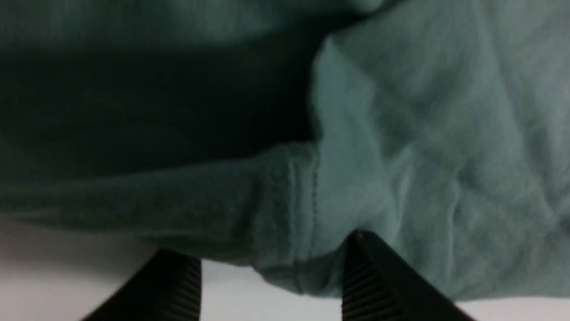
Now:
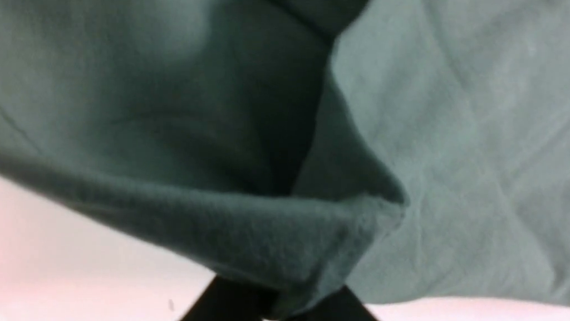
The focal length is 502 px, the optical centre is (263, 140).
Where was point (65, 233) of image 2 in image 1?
out of view
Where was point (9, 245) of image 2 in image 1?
out of view
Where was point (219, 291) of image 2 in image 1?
on the gripper
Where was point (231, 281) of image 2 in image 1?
on the gripper
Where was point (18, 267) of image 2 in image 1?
out of view
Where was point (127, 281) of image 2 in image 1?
out of view
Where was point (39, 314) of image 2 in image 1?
out of view
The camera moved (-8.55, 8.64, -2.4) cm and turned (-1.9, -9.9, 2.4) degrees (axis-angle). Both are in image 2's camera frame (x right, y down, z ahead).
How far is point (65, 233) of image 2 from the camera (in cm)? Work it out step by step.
In image 1: out of view, so can't triangulate
Depth by eye ≈ 15.0 cm
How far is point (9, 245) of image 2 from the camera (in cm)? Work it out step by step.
In image 1: out of view, so can't triangulate
Depth by eye ≈ 14.6 cm
